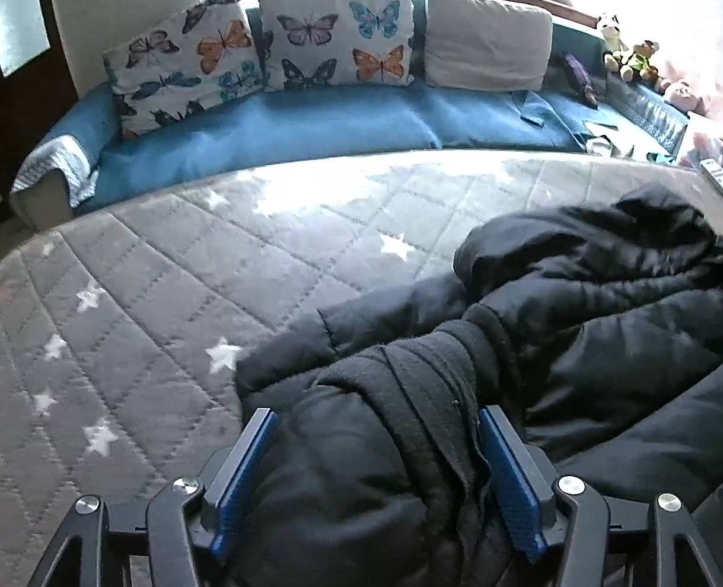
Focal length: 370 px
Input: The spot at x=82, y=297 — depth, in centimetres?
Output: 25.7
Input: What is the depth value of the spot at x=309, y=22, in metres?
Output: 1.217
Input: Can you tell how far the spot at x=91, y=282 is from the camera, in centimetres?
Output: 26.8
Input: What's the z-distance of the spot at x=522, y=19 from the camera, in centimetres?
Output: 129.3
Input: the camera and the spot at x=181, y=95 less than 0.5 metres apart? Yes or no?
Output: no
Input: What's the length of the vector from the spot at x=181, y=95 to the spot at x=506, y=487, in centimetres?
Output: 169.4
